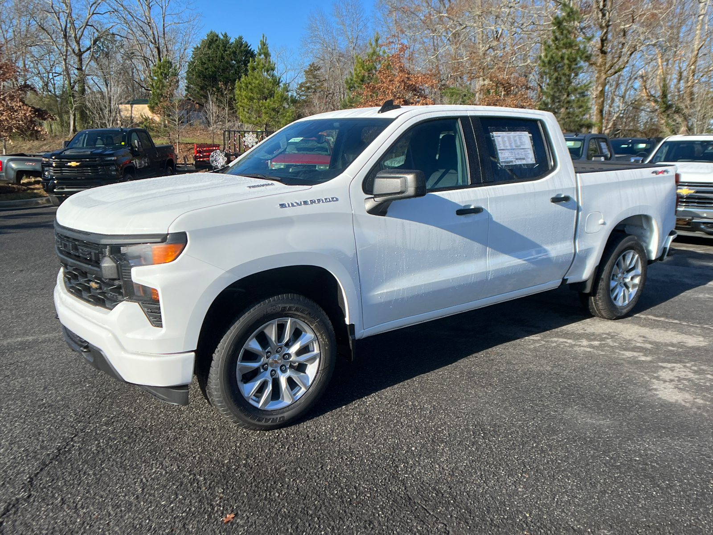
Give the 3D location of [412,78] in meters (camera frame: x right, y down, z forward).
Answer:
(2.28, -7.62, 23.19)

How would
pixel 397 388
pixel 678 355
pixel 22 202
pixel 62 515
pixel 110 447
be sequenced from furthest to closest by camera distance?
pixel 22 202 > pixel 678 355 > pixel 397 388 > pixel 110 447 > pixel 62 515

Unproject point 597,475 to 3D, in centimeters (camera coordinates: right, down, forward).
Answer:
(126, 109, 299)

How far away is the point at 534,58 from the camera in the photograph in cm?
2823

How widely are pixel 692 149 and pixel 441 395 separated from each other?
352 inches

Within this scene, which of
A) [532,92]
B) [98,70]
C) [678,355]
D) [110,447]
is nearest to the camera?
[110,447]

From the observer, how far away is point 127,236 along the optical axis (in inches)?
116

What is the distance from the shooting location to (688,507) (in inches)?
108

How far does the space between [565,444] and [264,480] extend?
1.71m

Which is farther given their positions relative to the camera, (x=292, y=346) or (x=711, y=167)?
(x=711, y=167)

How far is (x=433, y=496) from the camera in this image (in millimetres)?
2805

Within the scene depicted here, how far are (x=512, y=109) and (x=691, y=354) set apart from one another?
2.51 metres

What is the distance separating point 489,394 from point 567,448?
2.42ft

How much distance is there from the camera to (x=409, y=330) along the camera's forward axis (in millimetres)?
5262

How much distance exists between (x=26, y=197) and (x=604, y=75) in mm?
19715

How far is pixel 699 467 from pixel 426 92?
1031 inches

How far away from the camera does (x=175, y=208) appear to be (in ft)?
9.98

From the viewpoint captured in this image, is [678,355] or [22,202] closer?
[678,355]

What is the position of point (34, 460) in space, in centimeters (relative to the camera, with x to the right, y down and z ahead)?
(-172, 103, 307)

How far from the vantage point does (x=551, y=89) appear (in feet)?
69.4

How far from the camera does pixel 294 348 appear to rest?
3426 mm

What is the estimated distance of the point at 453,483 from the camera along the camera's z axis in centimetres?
291
